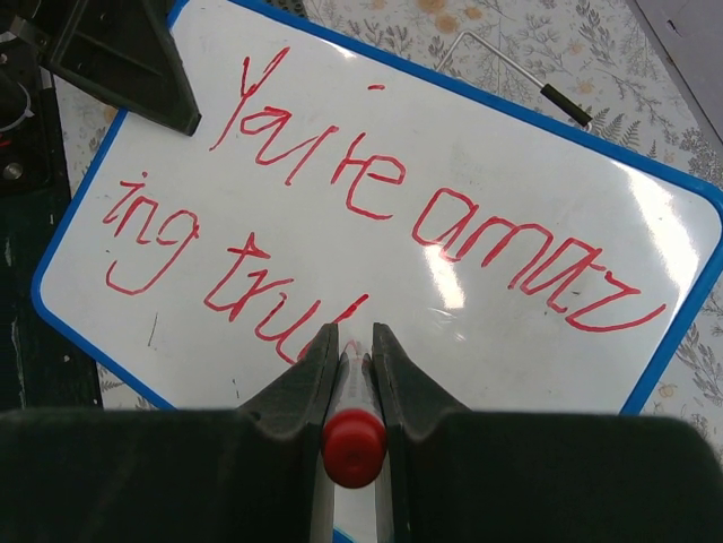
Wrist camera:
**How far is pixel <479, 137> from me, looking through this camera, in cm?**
About 20.0 cm.

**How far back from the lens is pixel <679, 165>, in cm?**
Roughly 49.5 cm from the viewpoint.

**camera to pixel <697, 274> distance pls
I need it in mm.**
It's about 173 mm away.

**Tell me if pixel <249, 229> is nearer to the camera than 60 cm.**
yes

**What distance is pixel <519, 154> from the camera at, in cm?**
19.4 cm, roughly.

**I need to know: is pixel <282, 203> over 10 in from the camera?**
no

